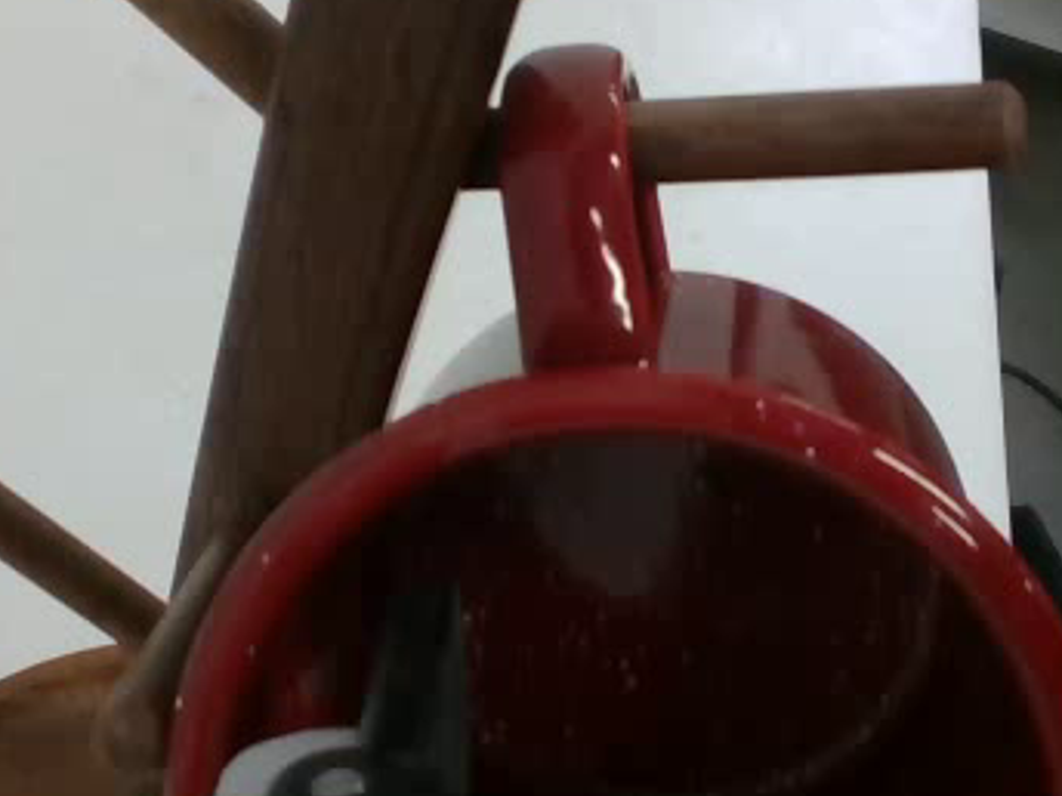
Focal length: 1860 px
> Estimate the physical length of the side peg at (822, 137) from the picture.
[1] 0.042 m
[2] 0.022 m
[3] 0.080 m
1
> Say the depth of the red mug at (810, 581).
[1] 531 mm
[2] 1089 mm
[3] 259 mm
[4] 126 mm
3
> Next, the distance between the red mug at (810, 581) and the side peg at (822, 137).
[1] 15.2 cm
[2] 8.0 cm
2
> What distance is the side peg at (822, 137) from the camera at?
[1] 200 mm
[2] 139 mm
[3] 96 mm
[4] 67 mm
1
